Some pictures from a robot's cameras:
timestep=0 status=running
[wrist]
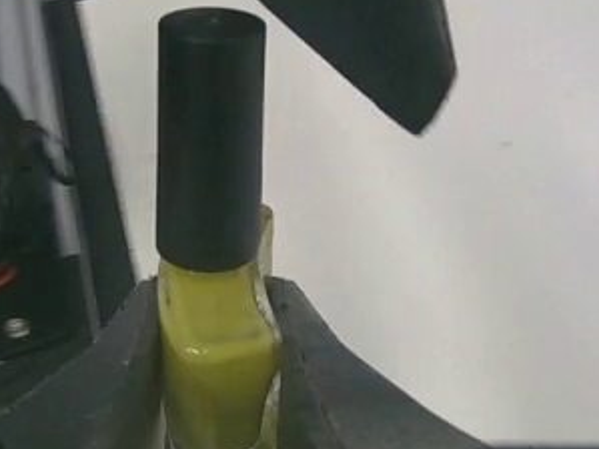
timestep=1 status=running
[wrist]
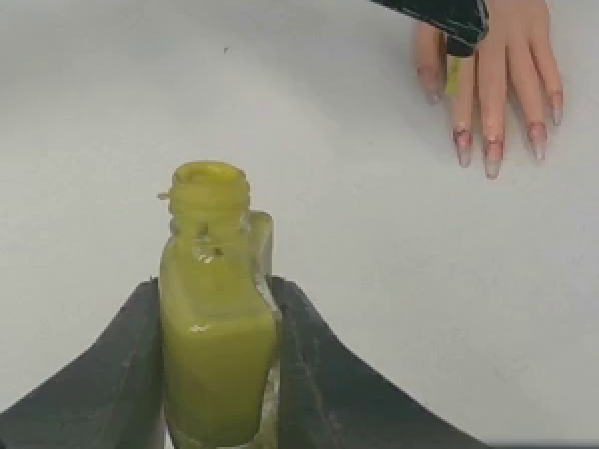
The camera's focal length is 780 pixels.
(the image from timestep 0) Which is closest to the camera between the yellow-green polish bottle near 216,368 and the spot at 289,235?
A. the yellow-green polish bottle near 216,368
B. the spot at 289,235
A
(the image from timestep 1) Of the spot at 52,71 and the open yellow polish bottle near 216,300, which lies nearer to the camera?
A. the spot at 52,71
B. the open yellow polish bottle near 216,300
B
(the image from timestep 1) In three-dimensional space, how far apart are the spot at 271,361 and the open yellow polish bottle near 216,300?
1.3cm
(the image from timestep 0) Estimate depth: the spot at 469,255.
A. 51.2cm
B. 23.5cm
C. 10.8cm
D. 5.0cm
A
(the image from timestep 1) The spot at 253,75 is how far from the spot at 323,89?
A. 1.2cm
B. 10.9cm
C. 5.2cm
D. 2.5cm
C
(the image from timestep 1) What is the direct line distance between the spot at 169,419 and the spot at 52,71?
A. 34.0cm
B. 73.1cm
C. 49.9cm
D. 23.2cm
C
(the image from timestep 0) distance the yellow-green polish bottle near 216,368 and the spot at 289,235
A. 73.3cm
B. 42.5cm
B
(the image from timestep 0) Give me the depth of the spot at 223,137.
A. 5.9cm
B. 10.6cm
B
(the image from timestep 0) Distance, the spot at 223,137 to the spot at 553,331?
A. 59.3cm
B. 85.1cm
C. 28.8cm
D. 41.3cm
D
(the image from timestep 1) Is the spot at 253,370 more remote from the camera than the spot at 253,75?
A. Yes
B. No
B
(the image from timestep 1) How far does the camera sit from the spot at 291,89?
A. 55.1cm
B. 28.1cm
A
